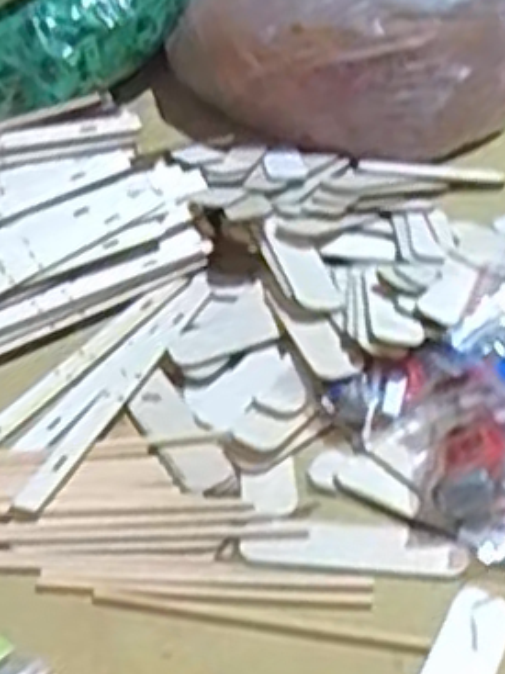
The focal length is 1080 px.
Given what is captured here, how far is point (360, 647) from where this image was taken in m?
0.45

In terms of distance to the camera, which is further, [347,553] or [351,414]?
[351,414]

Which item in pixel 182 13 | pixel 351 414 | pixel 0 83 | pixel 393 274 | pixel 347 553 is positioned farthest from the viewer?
pixel 182 13

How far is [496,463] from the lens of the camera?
494 mm

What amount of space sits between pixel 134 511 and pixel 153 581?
1.70 inches

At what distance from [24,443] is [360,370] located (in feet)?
0.58

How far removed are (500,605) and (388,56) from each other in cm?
41.8

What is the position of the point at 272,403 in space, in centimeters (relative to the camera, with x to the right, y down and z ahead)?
(1.1, 3.4, 55.8)

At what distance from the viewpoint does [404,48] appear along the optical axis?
2.445ft

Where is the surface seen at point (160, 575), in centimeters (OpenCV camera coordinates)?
(-4.2, 10.8, 48.6)

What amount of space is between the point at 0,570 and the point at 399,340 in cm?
22.5

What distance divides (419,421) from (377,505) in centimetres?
6.2

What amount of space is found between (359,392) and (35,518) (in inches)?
6.76

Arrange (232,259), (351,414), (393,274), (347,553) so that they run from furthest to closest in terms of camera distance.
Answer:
(232,259), (393,274), (351,414), (347,553)

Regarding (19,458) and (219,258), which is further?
(219,258)

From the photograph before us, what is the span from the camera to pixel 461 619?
0.45 meters

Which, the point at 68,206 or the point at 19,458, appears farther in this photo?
the point at 68,206

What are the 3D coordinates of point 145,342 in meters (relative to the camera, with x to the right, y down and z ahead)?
(-0.060, 0.003, 0.612)

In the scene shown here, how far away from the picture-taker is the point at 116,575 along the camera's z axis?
487 mm

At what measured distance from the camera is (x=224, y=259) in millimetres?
681

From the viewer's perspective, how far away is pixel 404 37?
744 millimetres

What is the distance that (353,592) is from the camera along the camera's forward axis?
1.551 feet

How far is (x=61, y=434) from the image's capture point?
556 millimetres
